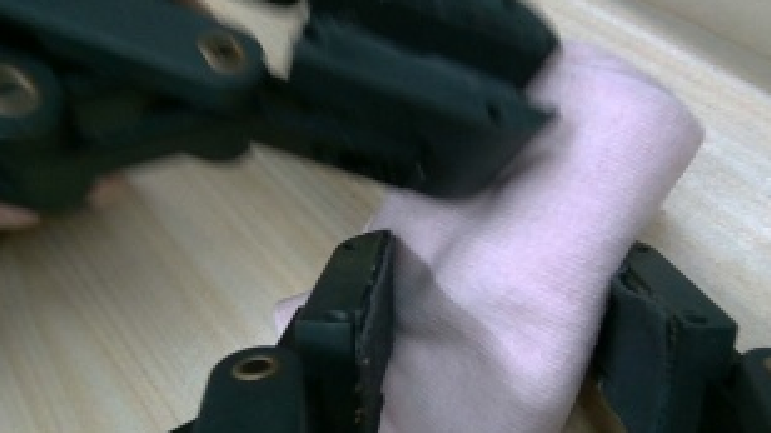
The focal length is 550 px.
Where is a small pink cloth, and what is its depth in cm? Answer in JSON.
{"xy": [509, 251], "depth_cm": 7.7}
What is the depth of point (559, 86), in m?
0.080
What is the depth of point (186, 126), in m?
0.075
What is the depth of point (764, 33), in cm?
11.9
